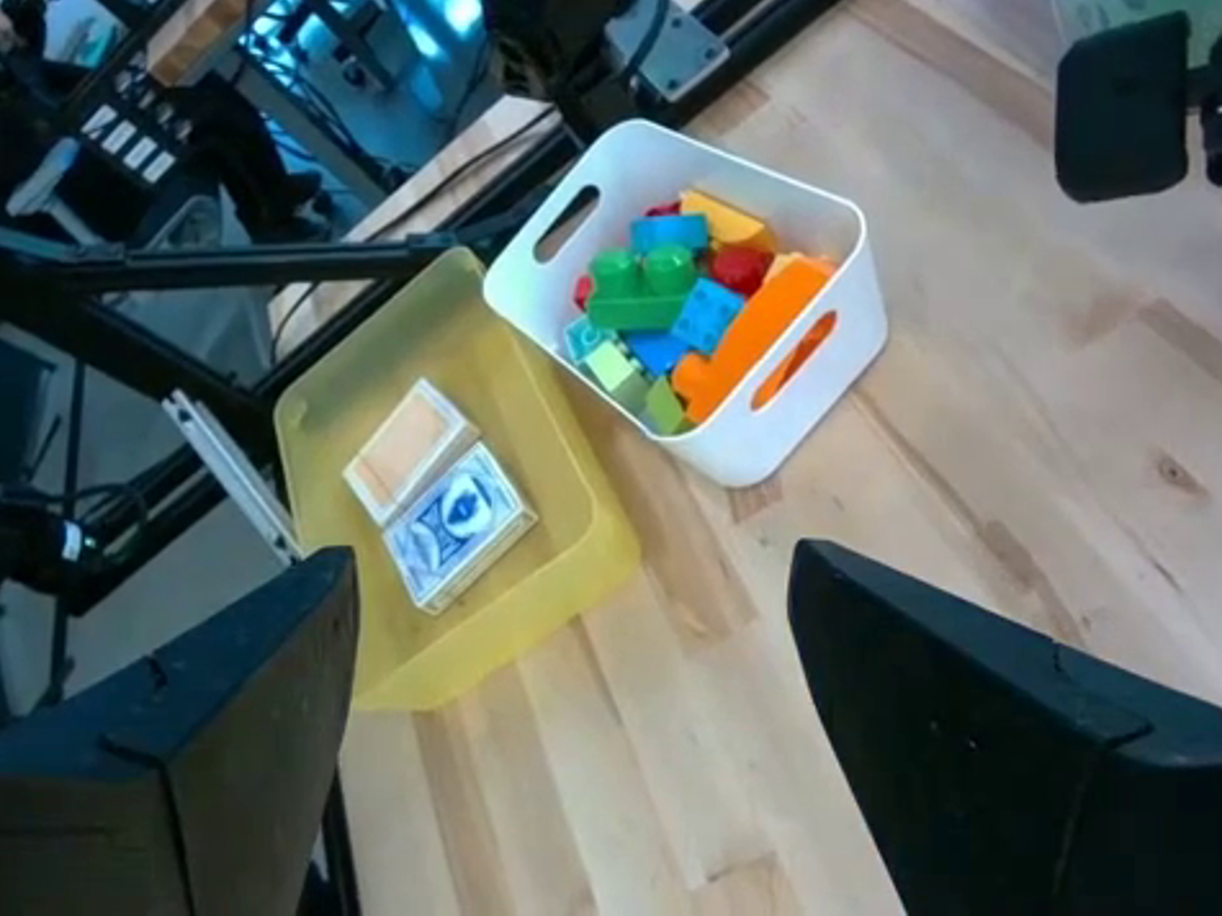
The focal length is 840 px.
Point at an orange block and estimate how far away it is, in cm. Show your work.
Location: (703, 376)
Endpoints: (685, 397), (822, 260)
Size in pixels = √((822 - 685)² + (397 - 260)²) = 194 px
True size ≈ 9.2 cm
Distance from the camera = focal length · true size / size in pixels = 840 · 9.2 / 194 = 39.8 cm
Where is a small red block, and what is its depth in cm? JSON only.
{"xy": [737, 263], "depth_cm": 45.0}
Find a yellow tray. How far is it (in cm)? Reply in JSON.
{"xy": [433, 335], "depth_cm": 60.2}
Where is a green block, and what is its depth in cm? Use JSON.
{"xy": [611, 366], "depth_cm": 47.4}
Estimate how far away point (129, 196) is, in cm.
178.4
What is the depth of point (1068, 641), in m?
0.326
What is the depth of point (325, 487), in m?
0.582
